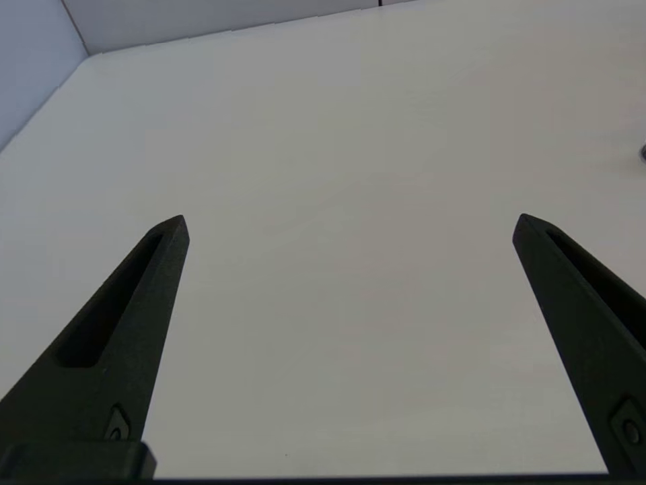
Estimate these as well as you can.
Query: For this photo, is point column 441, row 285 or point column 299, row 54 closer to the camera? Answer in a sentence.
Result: That's point column 441, row 285.
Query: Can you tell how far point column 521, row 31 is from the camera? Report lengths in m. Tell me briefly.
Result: 0.456 m from the camera.
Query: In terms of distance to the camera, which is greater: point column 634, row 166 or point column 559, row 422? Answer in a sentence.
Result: Point column 634, row 166 is deeper.
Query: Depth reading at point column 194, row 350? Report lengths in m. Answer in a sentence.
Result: Point column 194, row 350 sits about 0.211 m away.
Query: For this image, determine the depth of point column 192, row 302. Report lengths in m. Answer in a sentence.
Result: I'd say 0.235 m.
